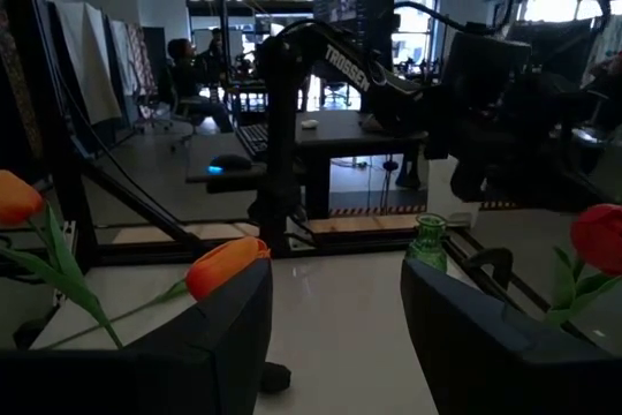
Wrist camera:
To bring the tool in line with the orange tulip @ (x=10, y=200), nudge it left.
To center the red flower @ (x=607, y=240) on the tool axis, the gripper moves 16.0 cm to the right and 3.4 cm down.
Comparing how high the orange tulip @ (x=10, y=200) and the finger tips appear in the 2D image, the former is higher.
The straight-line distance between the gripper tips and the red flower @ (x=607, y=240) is 18.9 cm.
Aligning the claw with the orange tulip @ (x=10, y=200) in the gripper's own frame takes 23.8 cm to the left and 3.8 cm down.
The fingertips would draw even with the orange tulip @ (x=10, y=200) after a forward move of 17.4 cm.
